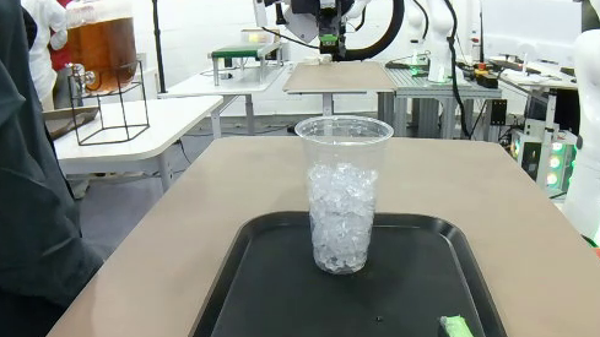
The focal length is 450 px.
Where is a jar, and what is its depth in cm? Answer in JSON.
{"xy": [104, 34], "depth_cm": 85.1}
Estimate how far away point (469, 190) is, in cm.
63.9
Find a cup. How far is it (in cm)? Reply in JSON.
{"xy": [341, 195], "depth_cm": 40.5}
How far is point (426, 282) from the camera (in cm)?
43.6
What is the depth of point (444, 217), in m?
0.56
